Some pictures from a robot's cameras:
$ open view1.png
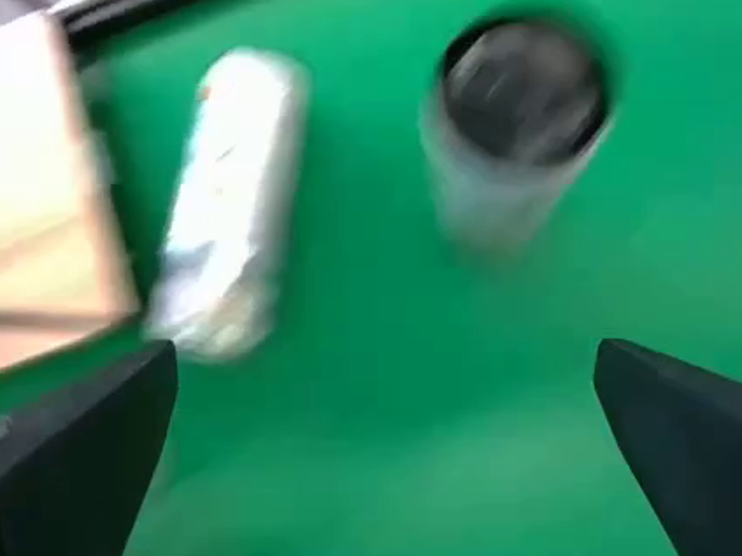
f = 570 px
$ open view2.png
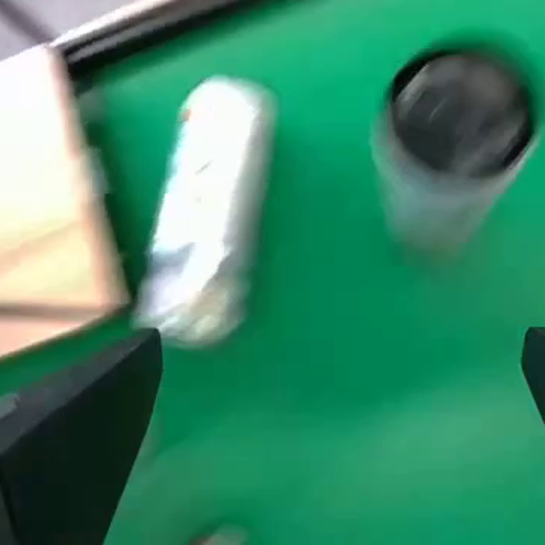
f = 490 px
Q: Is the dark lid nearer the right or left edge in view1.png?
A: right
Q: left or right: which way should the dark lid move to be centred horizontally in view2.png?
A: left
